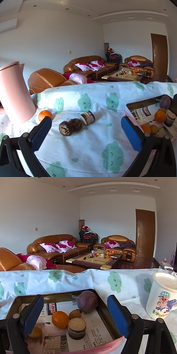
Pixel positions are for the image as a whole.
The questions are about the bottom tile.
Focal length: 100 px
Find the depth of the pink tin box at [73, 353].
9.2 cm
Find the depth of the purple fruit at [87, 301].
19.9 cm
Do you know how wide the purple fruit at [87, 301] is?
4.8 cm
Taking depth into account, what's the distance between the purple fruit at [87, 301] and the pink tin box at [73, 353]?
11.8 cm
